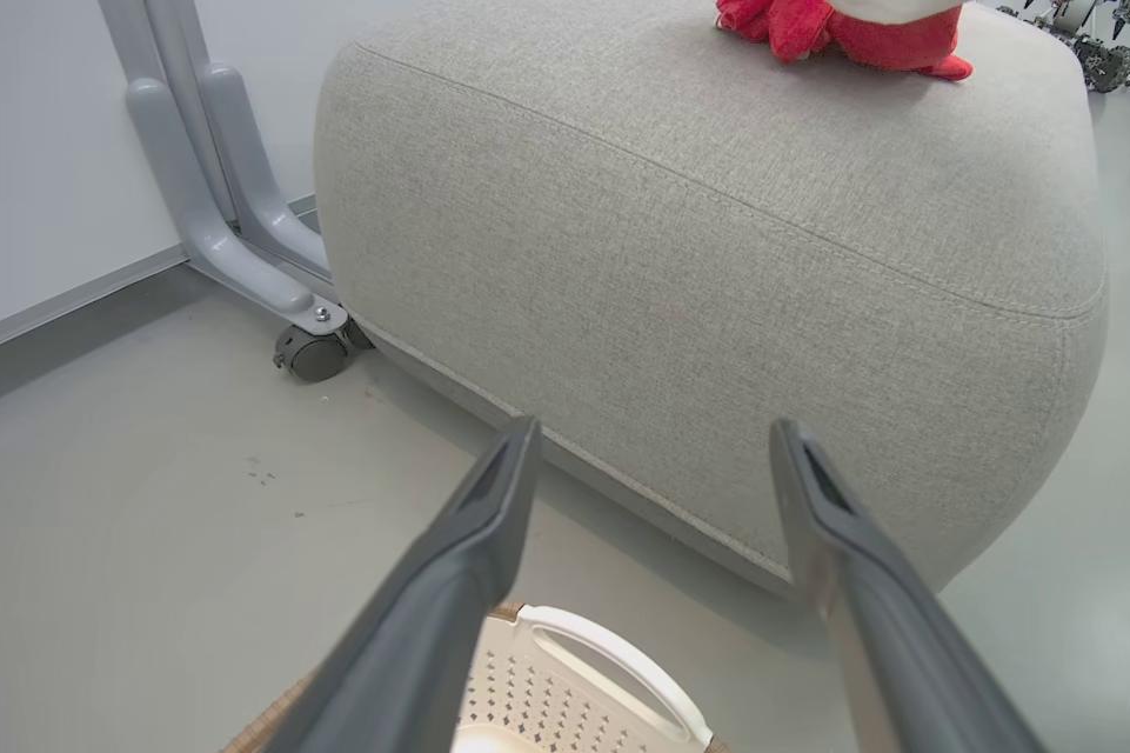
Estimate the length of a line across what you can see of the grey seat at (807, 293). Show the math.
Actual size ≈ 52.1 cm
Edge pixels: (338, 283), (1107, 301)
Apparent size = √((1107 - 338)² + (301 - 283)²) = 769 px
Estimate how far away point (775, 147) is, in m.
0.311
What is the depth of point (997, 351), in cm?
27.5
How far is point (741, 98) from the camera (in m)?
0.334
